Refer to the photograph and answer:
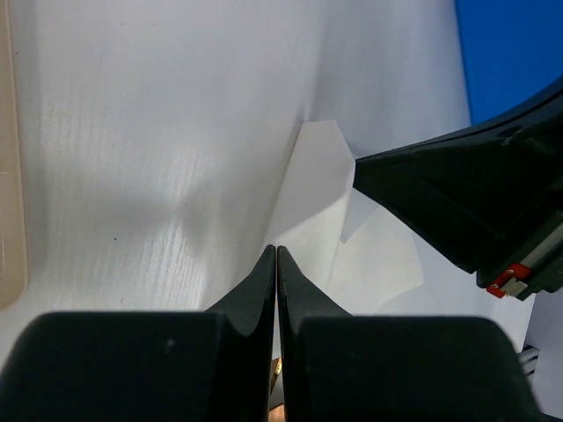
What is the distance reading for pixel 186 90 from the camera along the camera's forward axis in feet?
0.567

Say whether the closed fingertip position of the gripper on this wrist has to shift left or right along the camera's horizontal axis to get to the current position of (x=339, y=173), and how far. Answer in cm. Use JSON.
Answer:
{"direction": "right", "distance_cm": 3.5}

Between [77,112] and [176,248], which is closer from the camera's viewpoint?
[77,112]

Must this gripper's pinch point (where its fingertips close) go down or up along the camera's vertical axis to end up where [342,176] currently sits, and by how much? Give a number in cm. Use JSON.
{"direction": "up", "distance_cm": 3.8}

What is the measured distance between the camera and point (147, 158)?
0.547 feet

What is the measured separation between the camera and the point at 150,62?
16.1 cm

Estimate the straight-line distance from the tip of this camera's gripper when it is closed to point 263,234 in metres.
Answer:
0.066

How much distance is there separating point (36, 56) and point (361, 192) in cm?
16.0

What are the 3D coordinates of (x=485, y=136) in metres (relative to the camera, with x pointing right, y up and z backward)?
(0.088, 0.033, -0.148)

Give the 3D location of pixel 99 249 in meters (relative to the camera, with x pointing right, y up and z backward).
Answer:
(-0.085, -0.017, -0.160)

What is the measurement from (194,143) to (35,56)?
0.241ft

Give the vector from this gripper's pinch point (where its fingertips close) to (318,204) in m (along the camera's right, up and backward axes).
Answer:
(0.023, 0.023, -0.039)

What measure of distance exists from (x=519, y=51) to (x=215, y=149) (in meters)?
0.268

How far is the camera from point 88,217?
155 mm

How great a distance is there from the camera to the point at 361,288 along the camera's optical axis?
0.286 meters

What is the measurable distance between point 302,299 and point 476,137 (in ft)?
0.379

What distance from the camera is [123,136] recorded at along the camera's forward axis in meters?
0.159

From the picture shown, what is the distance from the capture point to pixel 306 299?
0.090 metres

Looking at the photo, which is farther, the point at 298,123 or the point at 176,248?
the point at 298,123

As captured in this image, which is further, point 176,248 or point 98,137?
point 176,248

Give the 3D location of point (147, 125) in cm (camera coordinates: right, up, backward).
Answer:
(-6.4, 4.2, -16.4)

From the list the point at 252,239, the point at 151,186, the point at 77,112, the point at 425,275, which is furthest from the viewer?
the point at 425,275

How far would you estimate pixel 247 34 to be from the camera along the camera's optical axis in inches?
7.42

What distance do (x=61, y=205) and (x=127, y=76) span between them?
0.065 metres

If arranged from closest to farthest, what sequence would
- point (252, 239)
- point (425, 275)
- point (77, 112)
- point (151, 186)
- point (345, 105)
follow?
point (77, 112) → point (151, 186) → point (252, 239) → point (345, 105) → point (425, 275)

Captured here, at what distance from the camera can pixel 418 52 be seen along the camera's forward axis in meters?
0.285

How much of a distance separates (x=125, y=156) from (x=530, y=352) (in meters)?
0.795
